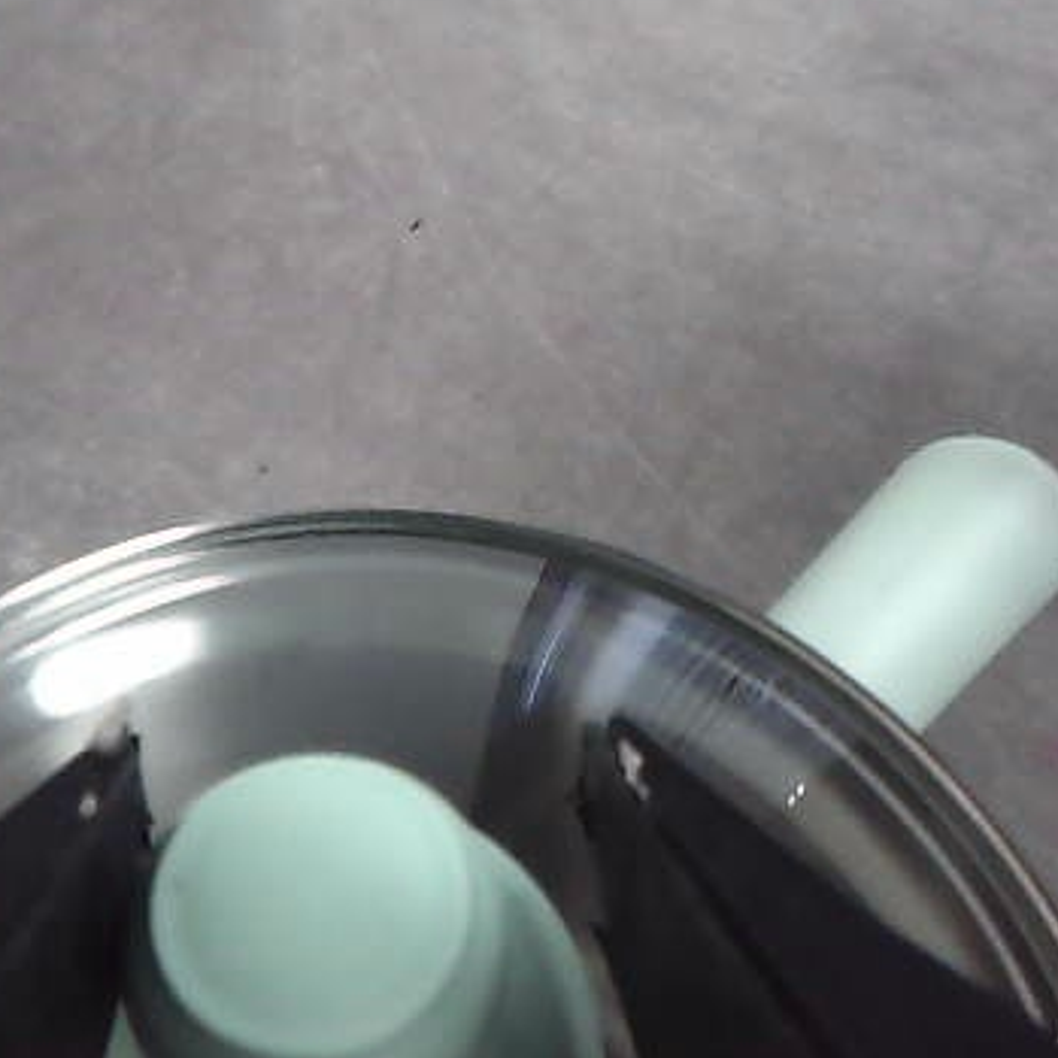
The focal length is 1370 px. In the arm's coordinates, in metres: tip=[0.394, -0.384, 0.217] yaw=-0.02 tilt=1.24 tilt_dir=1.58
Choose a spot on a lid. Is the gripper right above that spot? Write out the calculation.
Lid: at (450, 650)
Where the gripper would land: (379, 769)
Gap right in the image ≈ 0.007 m
Gap up in the image ≈ 0.049 m
Image right, in the arm's axes = (cos(yaw), sin(yaw)) = (cos(-0.02), sin(-0.02)) = (1.000, -0.020)
Image up, in the arm's axes = (-sin(yaw), cos(yaw)) = (0.020, 1.000)
Move = gap right * image right + gap up * image up = 0.007 * (1.000, -0.020) + 0.049 * (0.020, 1.000) = (0.008, 0.049) m
Goal = tip + move = (0.394, -0.384) + (0.008, 0.049) = (0.402, -0.335) m
Length of the move = sqrt(0.008^2 + 0.049^2) = 0.050 m
Lined up (within 0.02 m)? 0.050 >= 0.02, so no
